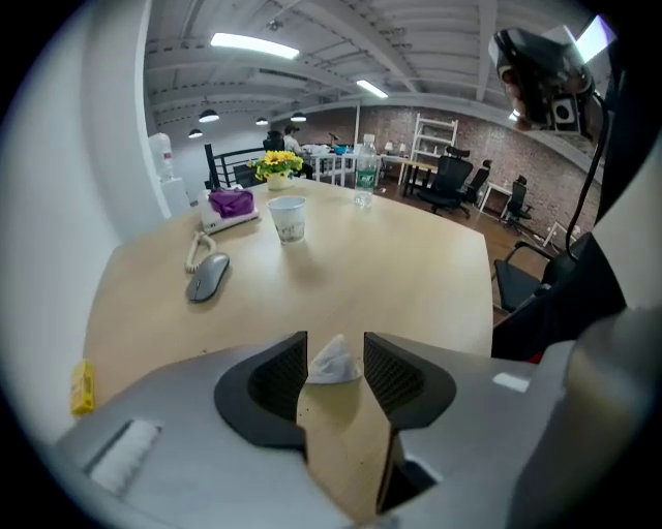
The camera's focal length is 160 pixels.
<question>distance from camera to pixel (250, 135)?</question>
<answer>~3.84 meters</answer>
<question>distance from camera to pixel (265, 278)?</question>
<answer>~0.24 meters</answer>
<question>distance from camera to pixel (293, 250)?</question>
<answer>~0.30 meters</answer>
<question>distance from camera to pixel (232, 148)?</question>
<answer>~3.64 meters</answer>
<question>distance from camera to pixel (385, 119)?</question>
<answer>~3.39 meters</answer>
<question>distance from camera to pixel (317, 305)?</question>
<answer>~0.21 meters</answer>
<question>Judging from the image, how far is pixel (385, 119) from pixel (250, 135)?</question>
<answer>~4.12 meters</answer>
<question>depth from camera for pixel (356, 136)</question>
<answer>~4.06 meters</answer>
